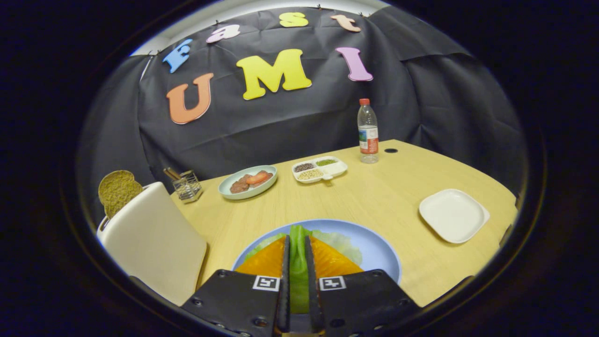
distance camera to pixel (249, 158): 703 millimetres.
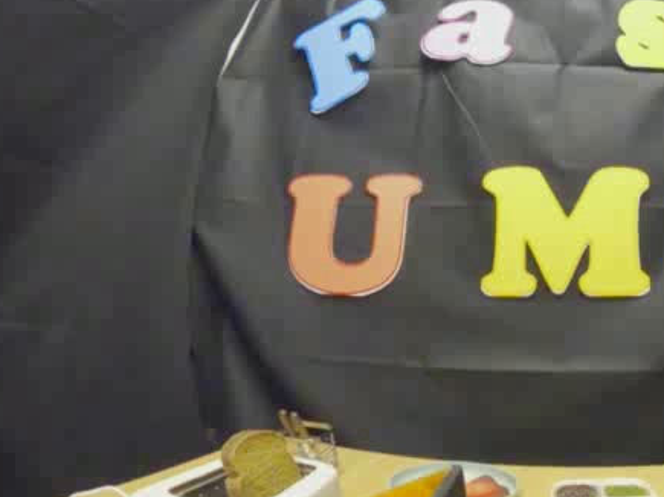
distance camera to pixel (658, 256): 797 millimetres.
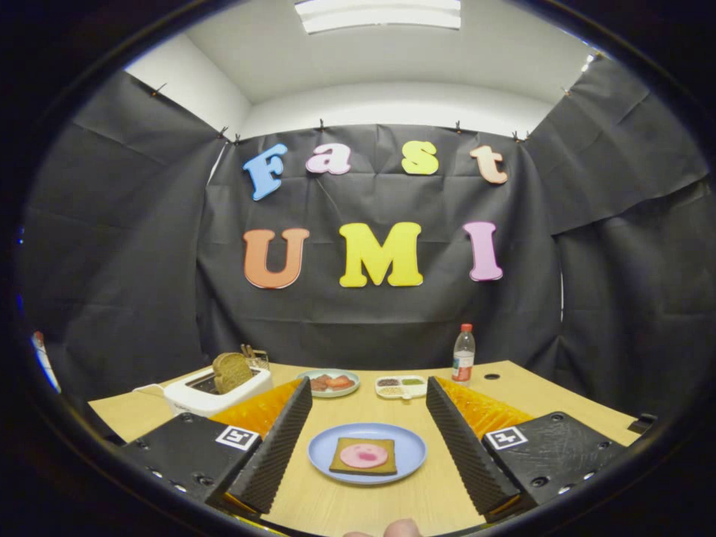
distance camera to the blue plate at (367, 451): 286 millimetres.
